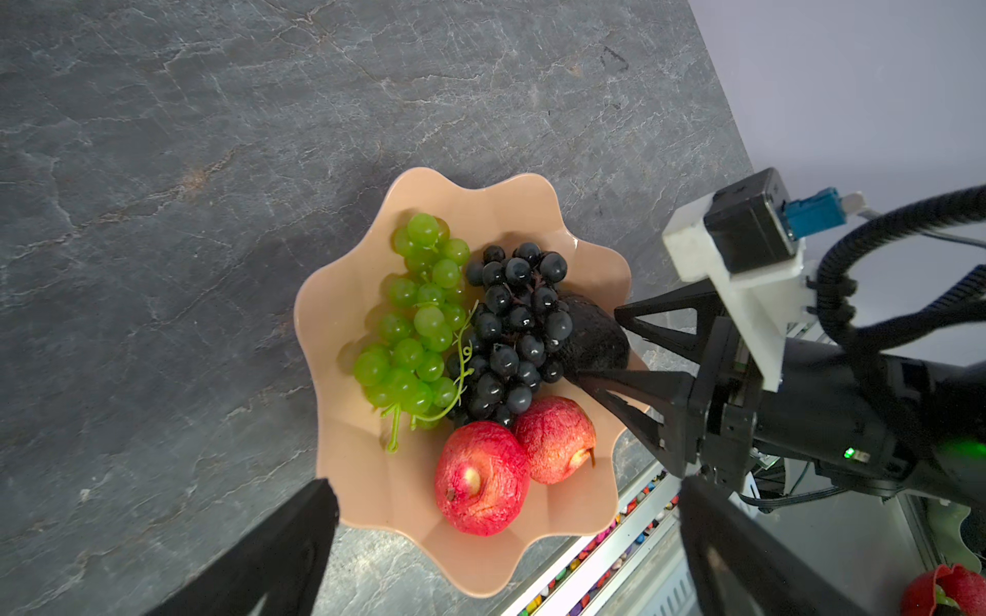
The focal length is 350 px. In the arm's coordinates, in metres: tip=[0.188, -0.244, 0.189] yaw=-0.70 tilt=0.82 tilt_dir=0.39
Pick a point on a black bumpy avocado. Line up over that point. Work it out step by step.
Black bumpy avocado: pixel (597, 345)
Where the gripper would land: (391, 442)
Offset right in the picture ≈ 0.131 m
Offset up in the picture ≈ 0.058 m
Picture right, in the arm's axes = (cos(yaw), sin(yaw)) = (cos(-0.70), sin(-0.70)) = (0.765, -0.644)
Picture up, in the arm's axes = (-sin(yaw), cos(yaw)) = (0.644, 0.765)
Move = offset right × picture right + offset up × picture up = 0.131 × (0.765, -0.644) + 0.058 × (0.644, 0.765) = (0.138, -0.040) m
Target = tip + move = (0.188, -0.244) + (0.138, -0.040) = (0.326, -0.284) m
Distance to move = √(0.138² + (-0.040)²) = 0.144 m
Already lined up (within 0.02 m)? 0.144 ≥ 0.02, so no
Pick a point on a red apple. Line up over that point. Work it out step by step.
Red apple: pixel (484, 471)
Where the gripper would land: (391, 442)
Offset right in the picture ≈ 0.046 m
Offset up in the picture ≈ -0.014 m
Picture right, in the arm's axes = (cos(yaw), sin(yaw)) = (cos(-0.70), sin(-0.70)) = (0.765, -0.644)
Picture up, in the arm's axes = (-sin(yaw), cos(yaw)) = (0.644, 0.765)
Move = offset right × picture right + offset up × picture up = 0.046 × (0.765, -0.644) + (-0.014) × (0.644, 0.765) = (0.026, -0.040) m
Target = tip + move = (0.188, -0.244) + (0.026, -0.040) = (0.214, -0.284) m
Distance to move = √(0.026² + (-0.040)²) = 0.048 m
Already lined up (within 0.02 m)? 0.048 ≥ 0.02, so no
